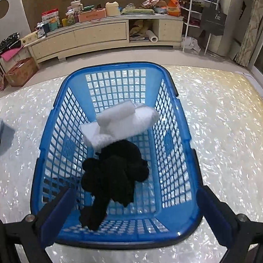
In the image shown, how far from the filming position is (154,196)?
232mm

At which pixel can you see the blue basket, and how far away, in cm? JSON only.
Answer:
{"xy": [116, 234], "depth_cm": 10.4}

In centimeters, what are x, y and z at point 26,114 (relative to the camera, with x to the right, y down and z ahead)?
(-33.5, -6.2, 37.4)

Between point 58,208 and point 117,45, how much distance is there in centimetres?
164.8

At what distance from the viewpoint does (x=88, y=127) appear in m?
0.21

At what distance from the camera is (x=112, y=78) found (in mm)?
254

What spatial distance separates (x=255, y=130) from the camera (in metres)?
0.30

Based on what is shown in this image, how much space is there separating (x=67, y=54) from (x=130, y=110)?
1.60 metres

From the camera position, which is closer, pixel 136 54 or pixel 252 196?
pixel 252 196

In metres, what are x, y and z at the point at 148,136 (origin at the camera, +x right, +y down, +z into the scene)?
(0.035, 0.011, 0.300)

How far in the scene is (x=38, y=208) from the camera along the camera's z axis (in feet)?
0.37

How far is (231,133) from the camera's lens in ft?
0.99

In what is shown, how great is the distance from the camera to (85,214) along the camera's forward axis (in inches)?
5.49

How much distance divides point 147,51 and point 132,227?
5.269ft

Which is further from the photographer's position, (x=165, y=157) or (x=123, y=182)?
(x=165, y=157)

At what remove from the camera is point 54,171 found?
165mm

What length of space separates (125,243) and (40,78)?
168.8 cm

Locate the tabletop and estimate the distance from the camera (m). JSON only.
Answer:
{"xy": [230, 149], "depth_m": 0.277}
